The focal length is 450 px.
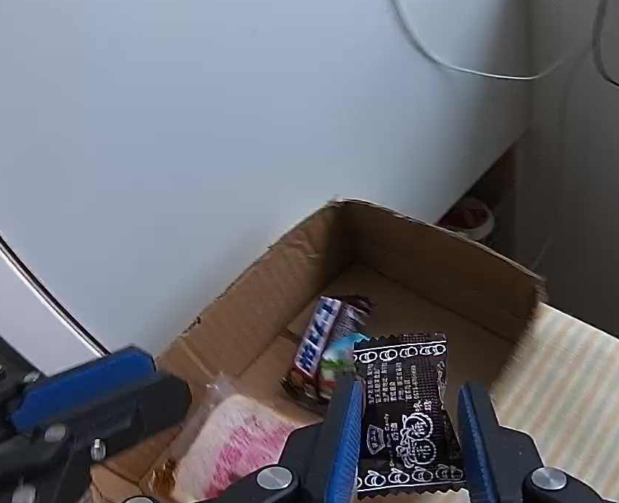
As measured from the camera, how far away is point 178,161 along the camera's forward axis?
11.54 inches

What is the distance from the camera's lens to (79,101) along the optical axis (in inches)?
9.11

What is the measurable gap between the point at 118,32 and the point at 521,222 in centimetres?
71.3

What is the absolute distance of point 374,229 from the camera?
31.4 cm

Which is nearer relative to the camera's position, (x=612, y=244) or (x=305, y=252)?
(x=305, y=252)

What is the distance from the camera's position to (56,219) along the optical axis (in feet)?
0.810

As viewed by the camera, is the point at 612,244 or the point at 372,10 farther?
the point at 612,244

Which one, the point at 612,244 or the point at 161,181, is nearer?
the point at 161,181

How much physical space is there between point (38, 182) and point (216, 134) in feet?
0.415

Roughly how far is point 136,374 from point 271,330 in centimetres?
17.0

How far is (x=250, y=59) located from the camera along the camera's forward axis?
0.977 feet

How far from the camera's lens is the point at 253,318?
30.8 cm

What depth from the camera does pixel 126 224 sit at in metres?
0.283

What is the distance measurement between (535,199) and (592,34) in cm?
31.3

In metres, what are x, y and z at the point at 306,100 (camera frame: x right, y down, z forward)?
(-0.006, -0.119, 0.345)

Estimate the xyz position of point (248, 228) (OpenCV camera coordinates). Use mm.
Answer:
(-48, -18, 356)

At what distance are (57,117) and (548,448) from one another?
33.5cm

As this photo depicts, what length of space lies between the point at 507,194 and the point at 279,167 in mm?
509

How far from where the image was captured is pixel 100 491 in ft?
0.725

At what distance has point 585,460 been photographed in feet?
0.643

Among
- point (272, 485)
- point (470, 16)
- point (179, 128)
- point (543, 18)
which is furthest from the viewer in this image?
point (543, 18)

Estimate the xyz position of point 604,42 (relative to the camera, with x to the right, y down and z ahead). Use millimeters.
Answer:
(345, -270, 430)

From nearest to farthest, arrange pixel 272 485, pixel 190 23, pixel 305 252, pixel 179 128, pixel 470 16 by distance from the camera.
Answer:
1. pixel 272 485
2. pixel 190 23
3. pixel 179 128
4. pixel 305 252
5. pixel 470 16
